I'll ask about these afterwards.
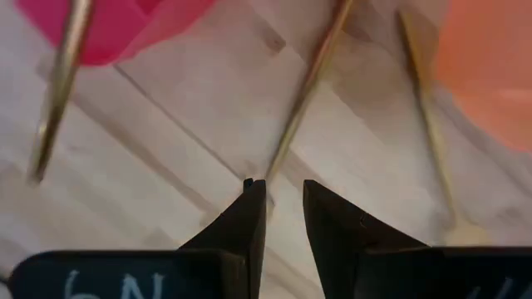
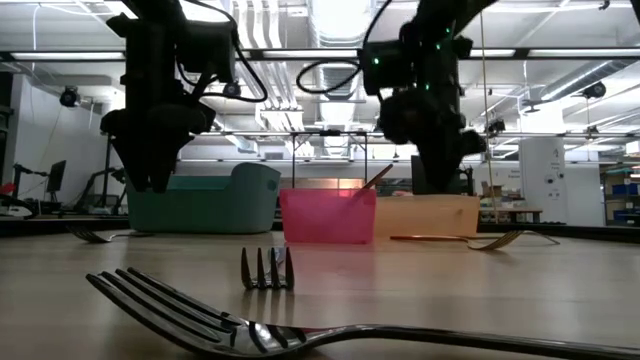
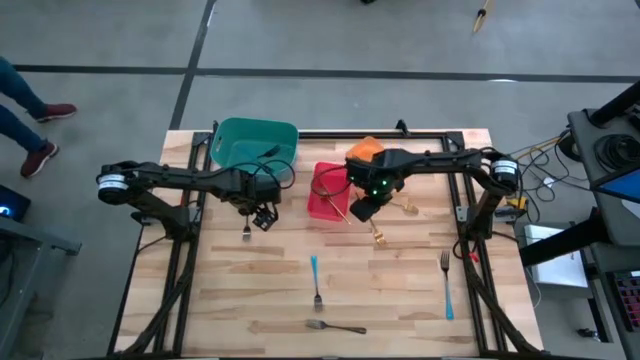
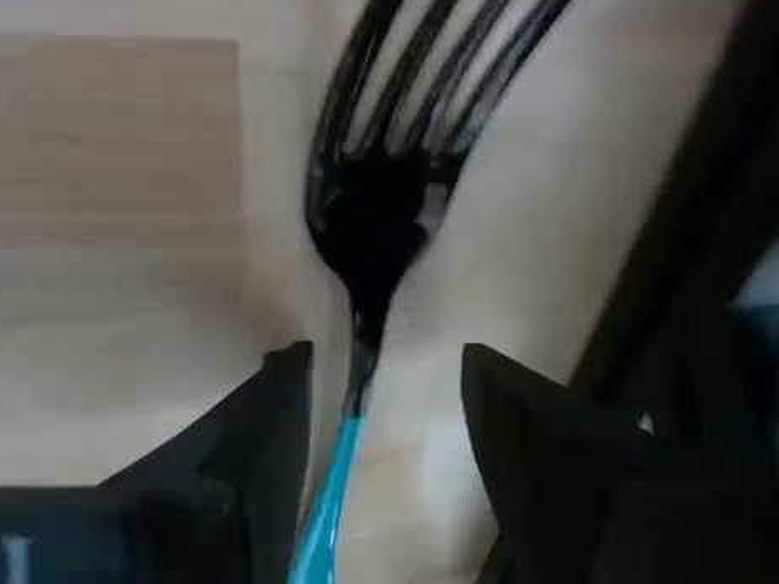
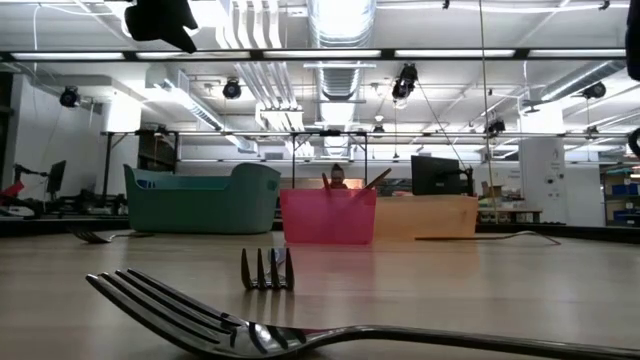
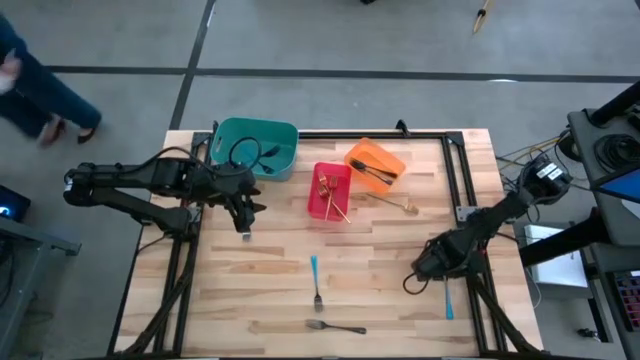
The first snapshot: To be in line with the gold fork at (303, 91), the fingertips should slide 1.3 cm to the right.
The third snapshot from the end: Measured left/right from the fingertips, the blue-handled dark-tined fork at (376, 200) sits 0.6 cm to the left.
